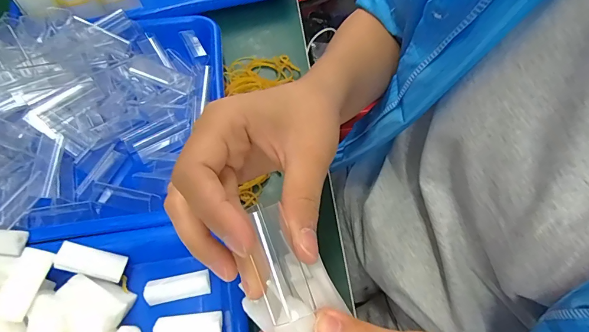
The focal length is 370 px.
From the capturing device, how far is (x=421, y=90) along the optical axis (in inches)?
11.25

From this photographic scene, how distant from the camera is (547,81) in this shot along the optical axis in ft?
0.693

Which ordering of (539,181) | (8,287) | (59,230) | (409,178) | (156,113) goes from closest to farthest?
1. (539,181)
2. (8,287)
3. (59,230)
4. (156,113)
5. (409,178)

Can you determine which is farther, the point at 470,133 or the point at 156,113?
the point at 156,113

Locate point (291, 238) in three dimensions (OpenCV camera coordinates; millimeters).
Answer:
(-1, 32, 165)

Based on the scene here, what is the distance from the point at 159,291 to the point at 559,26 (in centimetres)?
30.4

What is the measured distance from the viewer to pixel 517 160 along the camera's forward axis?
0.234 meters

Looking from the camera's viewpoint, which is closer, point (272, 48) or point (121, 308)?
point (121, 308)

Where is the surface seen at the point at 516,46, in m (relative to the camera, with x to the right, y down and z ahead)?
(0.132, -0.071, 0.221)

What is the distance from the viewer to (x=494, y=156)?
0.247 metres

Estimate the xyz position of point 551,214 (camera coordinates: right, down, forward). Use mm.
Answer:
(150, 28, 215)

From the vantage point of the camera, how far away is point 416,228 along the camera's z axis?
373 mm

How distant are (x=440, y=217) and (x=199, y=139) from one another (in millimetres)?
240

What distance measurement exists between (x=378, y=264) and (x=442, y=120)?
0.589ft

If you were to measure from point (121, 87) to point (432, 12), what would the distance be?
291mm

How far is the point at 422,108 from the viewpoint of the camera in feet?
0.971

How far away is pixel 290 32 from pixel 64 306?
0.352 metres

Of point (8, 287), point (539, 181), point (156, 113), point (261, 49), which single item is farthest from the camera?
point (261, 49)

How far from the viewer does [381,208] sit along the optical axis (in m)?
0.401

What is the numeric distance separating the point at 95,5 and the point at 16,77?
13.0 cm

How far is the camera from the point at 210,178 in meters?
0.161

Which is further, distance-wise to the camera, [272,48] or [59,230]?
[272,48]

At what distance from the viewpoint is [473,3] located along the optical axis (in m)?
0.223
